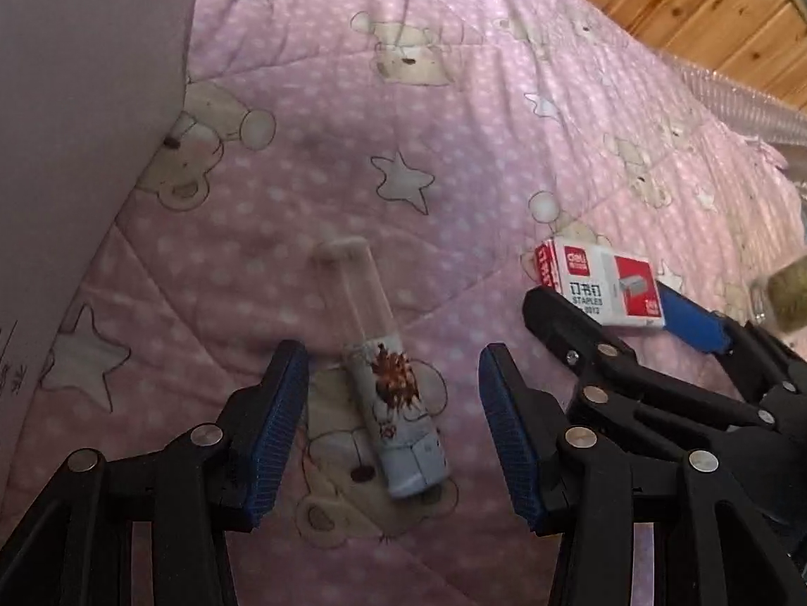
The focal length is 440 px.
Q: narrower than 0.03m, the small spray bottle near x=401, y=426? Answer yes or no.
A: Yes
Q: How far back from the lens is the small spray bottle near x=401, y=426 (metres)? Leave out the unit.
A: 0.114
